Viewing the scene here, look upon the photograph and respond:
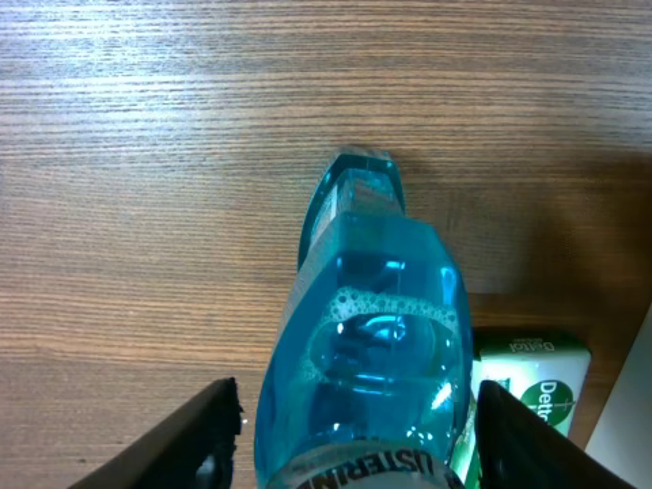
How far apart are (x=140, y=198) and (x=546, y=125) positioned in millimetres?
181

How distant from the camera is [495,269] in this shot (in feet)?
0.673

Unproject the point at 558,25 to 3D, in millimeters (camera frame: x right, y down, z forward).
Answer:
(92, -87, 167)

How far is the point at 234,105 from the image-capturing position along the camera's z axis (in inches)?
7.33

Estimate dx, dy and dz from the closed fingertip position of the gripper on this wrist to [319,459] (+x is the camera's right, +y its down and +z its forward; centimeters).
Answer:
(-0.7, -0.2, -3.0)

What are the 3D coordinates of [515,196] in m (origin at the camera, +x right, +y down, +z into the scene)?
(0.085, -0.022, 0.192)

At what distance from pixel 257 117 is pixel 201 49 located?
0.109 feet

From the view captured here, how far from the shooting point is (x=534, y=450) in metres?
0.062

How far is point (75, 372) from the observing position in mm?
239

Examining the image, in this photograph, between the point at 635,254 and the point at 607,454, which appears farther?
the point at 607,454

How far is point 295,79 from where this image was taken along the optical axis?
181 millimetres

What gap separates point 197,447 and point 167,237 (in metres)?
0.149

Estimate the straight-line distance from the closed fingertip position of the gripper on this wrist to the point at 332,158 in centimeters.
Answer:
12.0

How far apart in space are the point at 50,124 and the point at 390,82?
14.4 cm

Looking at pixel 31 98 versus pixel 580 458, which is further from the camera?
pixel 31 98

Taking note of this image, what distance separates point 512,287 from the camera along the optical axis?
20.8 cm

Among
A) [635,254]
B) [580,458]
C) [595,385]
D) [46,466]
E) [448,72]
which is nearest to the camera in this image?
[580,458]

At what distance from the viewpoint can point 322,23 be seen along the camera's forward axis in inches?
6.82

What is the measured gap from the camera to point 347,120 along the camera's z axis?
0.608 ft

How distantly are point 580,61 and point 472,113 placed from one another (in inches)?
1.88

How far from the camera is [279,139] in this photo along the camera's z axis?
0.190 m

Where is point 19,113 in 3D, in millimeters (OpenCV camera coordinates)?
(-128, -55, 193)

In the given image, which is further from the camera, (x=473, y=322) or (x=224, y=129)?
(x=473, y=322)

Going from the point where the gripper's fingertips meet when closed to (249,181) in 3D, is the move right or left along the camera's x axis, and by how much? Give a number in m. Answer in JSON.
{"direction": "left", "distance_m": 0.040}

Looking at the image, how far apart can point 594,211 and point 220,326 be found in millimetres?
186

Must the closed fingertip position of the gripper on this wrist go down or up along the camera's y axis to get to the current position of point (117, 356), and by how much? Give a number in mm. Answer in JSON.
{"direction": "down", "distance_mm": 24}

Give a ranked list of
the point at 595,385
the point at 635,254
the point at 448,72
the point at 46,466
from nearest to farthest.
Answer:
the point at 448,72 → the point at 635,254 → the point at 595,385 → the point at 46,466
